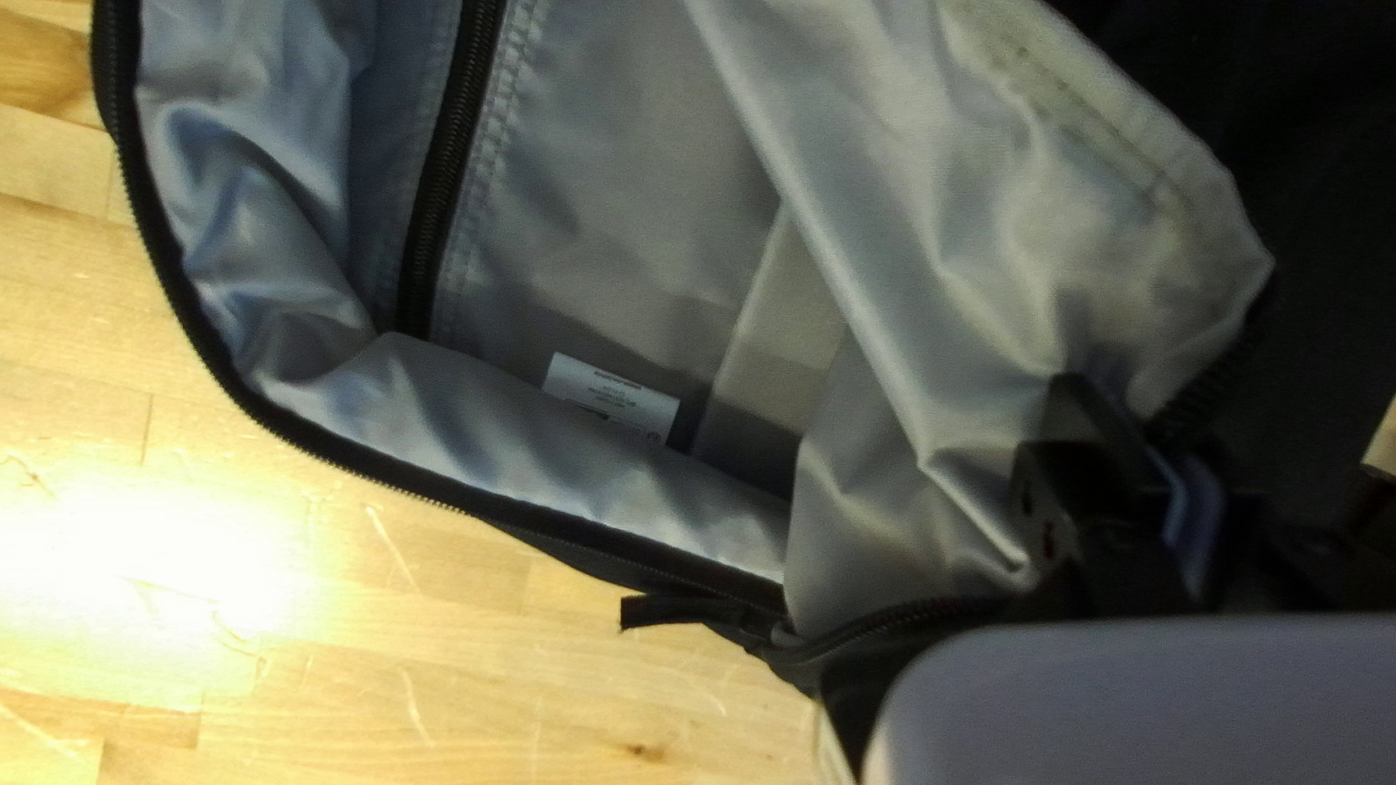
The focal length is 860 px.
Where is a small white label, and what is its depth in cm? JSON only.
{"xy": [634, 407], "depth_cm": 29.4}
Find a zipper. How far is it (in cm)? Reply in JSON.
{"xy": [437, 192], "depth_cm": 27.1}
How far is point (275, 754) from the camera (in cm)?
35.1
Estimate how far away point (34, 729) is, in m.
0.335
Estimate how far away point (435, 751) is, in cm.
36.1
